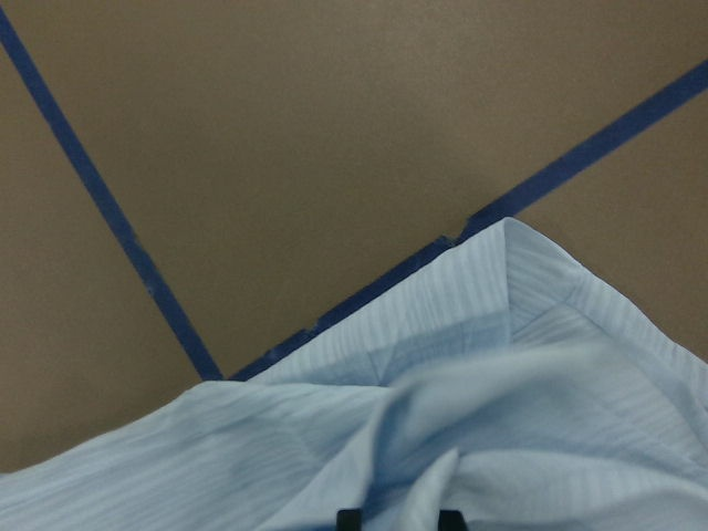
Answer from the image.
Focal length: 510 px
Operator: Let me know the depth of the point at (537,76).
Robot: 20.7 cm
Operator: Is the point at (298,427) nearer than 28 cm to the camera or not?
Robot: yes
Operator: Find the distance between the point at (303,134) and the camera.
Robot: 22.8 cm
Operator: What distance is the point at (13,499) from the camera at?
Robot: 24.3 cm
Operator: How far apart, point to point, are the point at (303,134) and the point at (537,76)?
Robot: 10.0 cm
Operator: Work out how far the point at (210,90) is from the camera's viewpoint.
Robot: 23.8 cm
